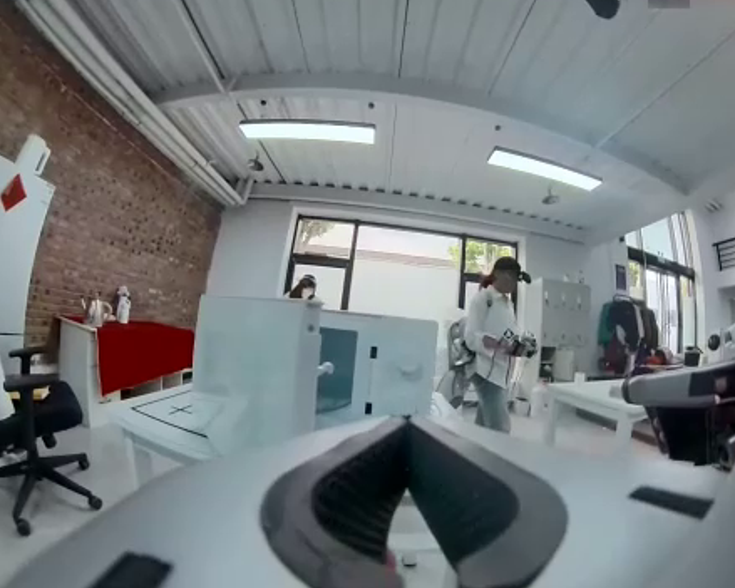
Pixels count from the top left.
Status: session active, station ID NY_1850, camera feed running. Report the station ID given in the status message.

The station ID is NY_1850.

What's the front-to-back distance from the spot at [349, 139] to the spot at [598, 285], relative to the camera? I need it in feet. Reply in plain English.

4.4 ft farther.

please estimate depth for the point located at [369, 362]
I need it in feet. Reply in plain English.

The camera is 1.4 ft from the point located at [369, 362].

Can you measure the spot at [539, 243] to the spot at [471, 258]? I need it in feet. Reply in plain English.

The distance is about 3.9 ft.

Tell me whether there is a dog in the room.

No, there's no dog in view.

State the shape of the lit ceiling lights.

The lit ceiling lights are long, narrow rectangles.

Estimate the distance from the camera to the spot at [318, 171]. I need it in feet. Reply in plain English.

Around 10.2 ft.

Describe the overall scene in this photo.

This is a bright indoor workspace with a white ribbed ceiling, a brick wall on the left and large windows at the back. Dark gripper jaws fill the foreground, with a pale cabinet-like structure behind them. One person stands holding a device, and another person's head shows above the pale structure.

